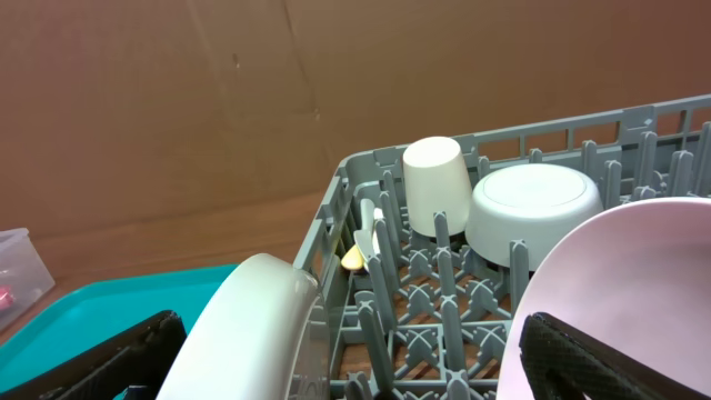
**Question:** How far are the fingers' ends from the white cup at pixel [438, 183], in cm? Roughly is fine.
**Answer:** 26 centimetres

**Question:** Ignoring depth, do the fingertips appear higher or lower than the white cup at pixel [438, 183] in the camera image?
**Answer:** Lower

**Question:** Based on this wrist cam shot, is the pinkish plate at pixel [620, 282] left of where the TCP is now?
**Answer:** No

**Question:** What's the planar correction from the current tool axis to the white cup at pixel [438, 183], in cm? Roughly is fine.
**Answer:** Right 8 centimetres and down 6 centimetres

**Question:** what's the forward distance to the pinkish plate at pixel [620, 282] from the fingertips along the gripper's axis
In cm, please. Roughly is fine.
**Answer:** 5 centimetres

